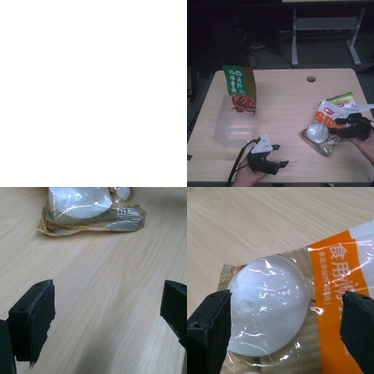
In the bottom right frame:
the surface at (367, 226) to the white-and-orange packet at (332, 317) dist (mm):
84
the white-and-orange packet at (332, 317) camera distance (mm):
145
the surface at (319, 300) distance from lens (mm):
156
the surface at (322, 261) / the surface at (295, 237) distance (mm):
91
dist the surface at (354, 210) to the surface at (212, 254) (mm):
180
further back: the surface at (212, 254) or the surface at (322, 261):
surface at (212, 254)
